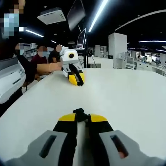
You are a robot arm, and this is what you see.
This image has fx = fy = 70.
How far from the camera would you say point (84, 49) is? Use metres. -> 0.762
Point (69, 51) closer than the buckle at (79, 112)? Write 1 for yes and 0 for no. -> 0
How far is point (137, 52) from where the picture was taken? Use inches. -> 163.3
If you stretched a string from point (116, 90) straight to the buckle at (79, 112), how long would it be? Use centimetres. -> 15.4
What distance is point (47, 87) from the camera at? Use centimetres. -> 25.9
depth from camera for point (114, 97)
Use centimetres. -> 18.5
